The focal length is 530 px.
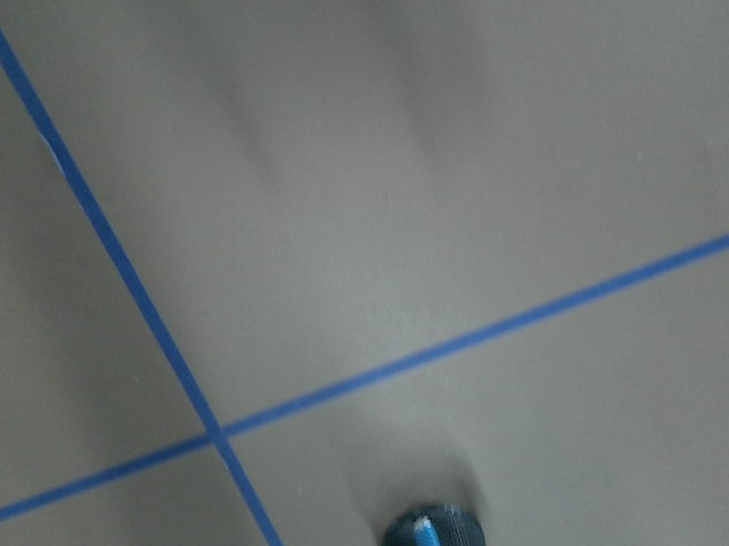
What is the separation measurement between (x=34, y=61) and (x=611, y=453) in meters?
0.464

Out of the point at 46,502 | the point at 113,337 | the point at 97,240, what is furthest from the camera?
the point at 46,502

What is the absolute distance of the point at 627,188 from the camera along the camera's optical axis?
0.331 metres

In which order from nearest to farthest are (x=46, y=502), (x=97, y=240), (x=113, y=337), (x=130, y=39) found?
(x=130, y=39) < (x=97, y=240) < (x=113, y=337) < (x=46, y=502)

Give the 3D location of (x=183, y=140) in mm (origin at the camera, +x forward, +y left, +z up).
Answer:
(310, 107, 77)

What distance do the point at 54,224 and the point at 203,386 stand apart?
0.141 m

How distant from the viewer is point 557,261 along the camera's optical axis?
1.131 ft

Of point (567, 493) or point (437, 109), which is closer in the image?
point (437, 109)

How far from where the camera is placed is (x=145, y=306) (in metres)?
0.343

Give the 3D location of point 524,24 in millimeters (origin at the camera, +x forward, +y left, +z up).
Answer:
(297, -90, 140)

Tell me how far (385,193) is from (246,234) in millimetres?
91

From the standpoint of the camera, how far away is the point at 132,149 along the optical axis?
31.1 cm

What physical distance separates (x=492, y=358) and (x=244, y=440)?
0.187m

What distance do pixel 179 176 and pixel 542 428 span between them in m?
0.307

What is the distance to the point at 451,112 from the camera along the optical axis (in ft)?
1.021

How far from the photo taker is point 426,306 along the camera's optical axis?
0.351 meters

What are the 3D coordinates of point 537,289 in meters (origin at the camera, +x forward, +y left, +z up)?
(0.351, -0.115, -0.012)

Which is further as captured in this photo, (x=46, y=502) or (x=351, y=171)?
(x=46, y=502)

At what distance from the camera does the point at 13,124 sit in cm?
30.3

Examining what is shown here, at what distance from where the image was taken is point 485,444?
390 millimetres

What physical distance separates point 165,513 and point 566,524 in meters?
0.314

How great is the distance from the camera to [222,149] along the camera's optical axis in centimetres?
31.3

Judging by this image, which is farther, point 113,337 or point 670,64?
point 113,337
